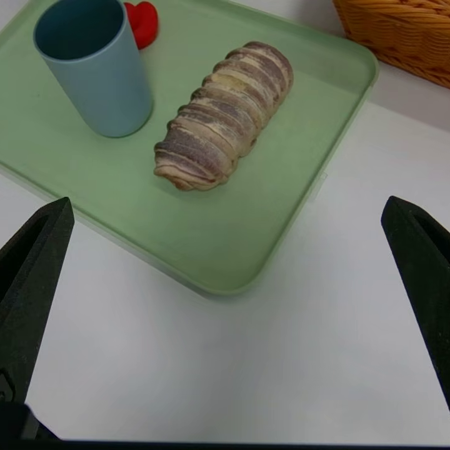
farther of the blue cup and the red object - the red object
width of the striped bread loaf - 67 mm
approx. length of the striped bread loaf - 146 mm
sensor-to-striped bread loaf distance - 321 mm
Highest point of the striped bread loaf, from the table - 45 mm
